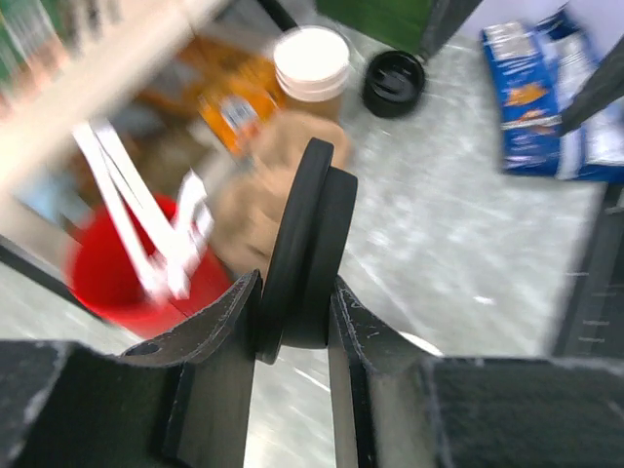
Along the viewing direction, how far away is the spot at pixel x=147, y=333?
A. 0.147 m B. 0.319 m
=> B
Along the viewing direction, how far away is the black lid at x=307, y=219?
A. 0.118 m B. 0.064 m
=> A
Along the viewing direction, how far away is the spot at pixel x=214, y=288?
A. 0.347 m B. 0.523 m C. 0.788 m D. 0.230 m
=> A
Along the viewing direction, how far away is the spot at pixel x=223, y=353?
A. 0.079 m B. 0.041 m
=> A
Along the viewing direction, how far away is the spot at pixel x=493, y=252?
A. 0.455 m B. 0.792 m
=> A
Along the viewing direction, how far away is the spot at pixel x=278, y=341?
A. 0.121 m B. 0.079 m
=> A
